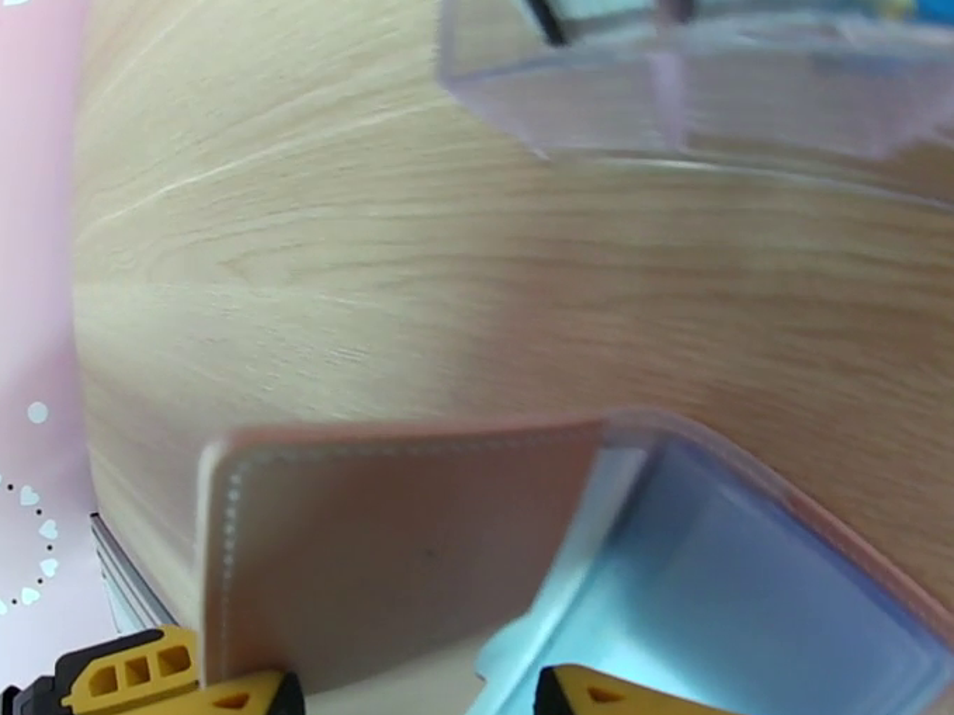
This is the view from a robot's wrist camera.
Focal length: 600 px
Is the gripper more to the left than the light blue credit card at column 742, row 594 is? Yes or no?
yes
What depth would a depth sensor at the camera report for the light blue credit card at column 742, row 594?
The light blue credit card at column 742, row 594 sits about 8.6 centimeters away.
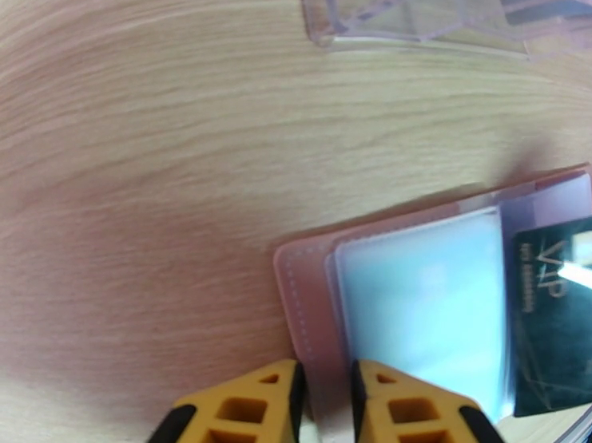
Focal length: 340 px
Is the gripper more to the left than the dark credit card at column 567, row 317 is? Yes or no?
yes
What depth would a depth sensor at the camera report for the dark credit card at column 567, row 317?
The dark credit card at column 567, row 317 sits about 8.6 centimeters away.
